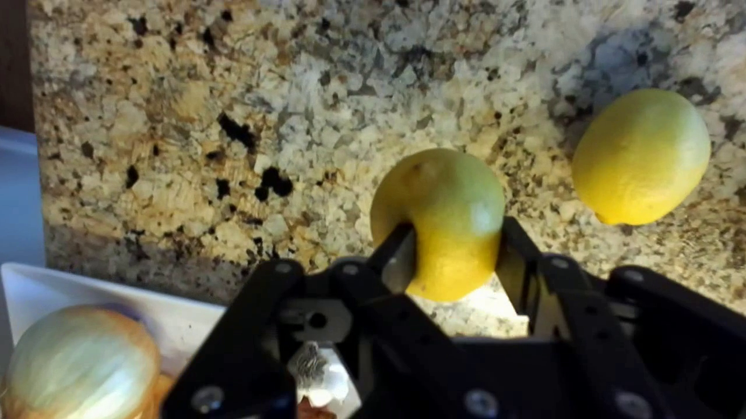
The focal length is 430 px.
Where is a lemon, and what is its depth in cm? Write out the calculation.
Position in the image: (641, 157)
Edge pixels: (600, 114), (682, 200)
Apparent size = √((682 - 600)² + (200 - 114)²) = 119 px
Real size ≈ 5.6 cm
Depth = focal length · real size / apparent size = 430 · 5.6 / 119 = 20.2 cm
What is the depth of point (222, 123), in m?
0.280
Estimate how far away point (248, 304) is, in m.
0.106
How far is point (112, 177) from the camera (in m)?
0.306
